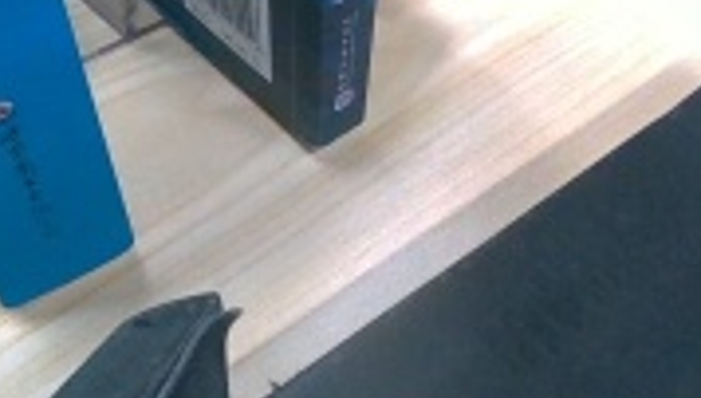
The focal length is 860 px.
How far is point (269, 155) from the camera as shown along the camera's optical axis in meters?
0.208

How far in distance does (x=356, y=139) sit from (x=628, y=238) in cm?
7.8

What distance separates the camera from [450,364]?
0.138 metres

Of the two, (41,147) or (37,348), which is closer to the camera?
(41,147)

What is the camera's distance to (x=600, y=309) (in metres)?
0.150

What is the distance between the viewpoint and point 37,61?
0.424ft

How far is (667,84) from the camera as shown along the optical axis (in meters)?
0.252

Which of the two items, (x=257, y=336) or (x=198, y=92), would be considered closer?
(x=257, y=336)

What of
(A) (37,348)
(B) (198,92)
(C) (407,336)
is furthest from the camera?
(B) (198,92)

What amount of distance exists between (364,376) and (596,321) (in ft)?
0.146

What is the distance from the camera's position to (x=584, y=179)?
17.0cm

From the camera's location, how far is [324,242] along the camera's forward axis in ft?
0.638

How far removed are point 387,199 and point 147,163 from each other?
56 mm

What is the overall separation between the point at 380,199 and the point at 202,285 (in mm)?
48

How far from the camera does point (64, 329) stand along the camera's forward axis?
17.1 cm

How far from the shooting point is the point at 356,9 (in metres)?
0.178

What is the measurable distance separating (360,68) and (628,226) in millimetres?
69

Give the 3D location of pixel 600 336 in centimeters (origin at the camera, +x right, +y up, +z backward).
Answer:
(4.4, -2.4, -14.7)

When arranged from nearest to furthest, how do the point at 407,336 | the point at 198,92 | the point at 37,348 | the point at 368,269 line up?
the point at 407,336 → the point at 37,348 → the point at 368,269 → the point at 198,92

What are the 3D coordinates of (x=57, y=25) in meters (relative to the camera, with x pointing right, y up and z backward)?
(-0.041, 0.024, -0.127)

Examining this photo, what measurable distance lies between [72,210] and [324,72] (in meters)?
0.060

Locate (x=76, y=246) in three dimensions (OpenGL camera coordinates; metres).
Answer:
(-0.052, -0.009, -0.167)

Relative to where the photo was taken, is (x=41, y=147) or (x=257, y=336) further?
(x=257, y=336)
